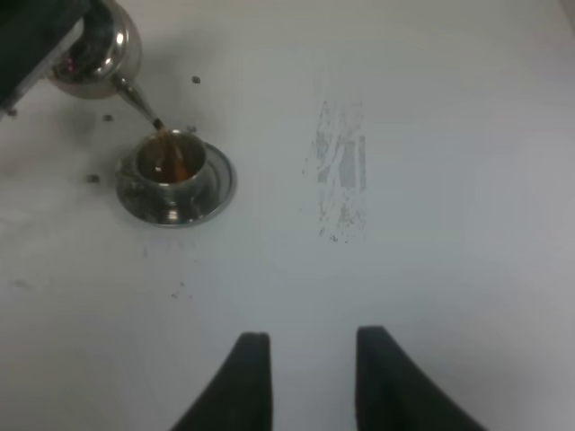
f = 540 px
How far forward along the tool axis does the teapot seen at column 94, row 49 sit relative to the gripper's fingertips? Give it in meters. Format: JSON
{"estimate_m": 0.254}
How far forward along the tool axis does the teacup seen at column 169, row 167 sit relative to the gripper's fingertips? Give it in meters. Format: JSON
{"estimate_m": 0.319}
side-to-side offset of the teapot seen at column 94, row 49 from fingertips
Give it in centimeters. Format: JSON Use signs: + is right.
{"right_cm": -12.2}
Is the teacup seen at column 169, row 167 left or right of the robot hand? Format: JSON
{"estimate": "left"}
